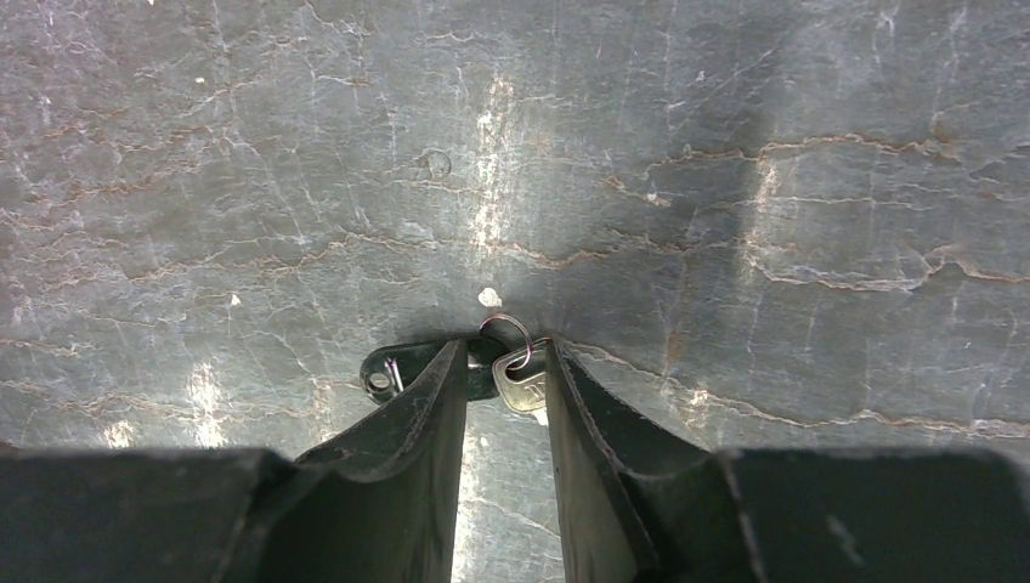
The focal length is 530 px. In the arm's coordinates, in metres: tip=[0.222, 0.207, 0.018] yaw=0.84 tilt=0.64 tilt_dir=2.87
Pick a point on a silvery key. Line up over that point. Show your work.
Silvery key: at (522, 384)
Going straight down, the gripper lands at: (514, 344)
Error right in the image ≈ 0.003 m
Error up in the image ≈ -0.012 m
Image right, in the arm's axes = (cos(yaw), sin(yaw)) = (cos(0.84), sin(0.84)) = (0.667, 0.745)
Image up, in the arm's axes = (-sin(yaw), cos(yaw)) = (-0.745, 0.667)
Move = error right × image right + error up × image up = 0.003 × (0.667, 0.745) + (-0.012) × (-0.745, 0.667) = (0.011, -0.006) m
Target = tip + move = (0.222, 0.207) + (0.011, -0.006) = (0.233, 0.201) m
Length of the move = √(0.011² + (-0.006)²) = 0.013 m
Already lined up (within 0.02 m)? 0.013 < 0.02, so yes
